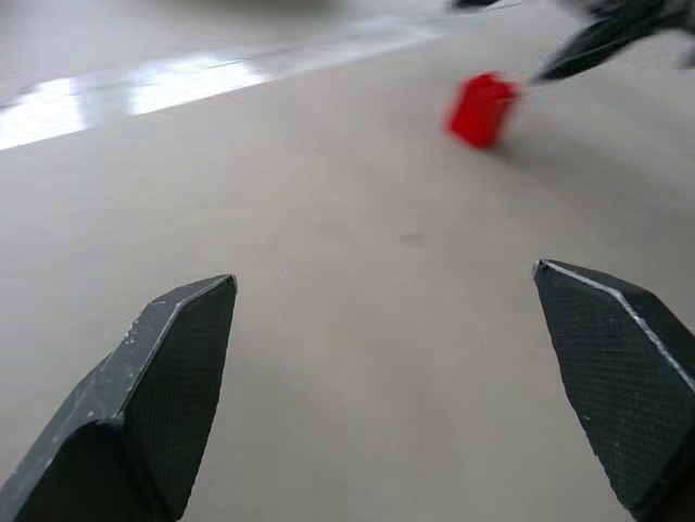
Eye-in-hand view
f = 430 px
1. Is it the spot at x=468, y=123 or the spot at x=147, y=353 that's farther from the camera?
The spot at x=468, y=123
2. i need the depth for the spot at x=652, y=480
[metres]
0.063 m
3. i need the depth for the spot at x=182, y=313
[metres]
0.073 m
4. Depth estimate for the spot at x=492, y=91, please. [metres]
0.286 m
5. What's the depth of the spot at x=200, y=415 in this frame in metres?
0.078 m
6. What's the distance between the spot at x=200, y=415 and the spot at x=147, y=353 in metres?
0.021 m
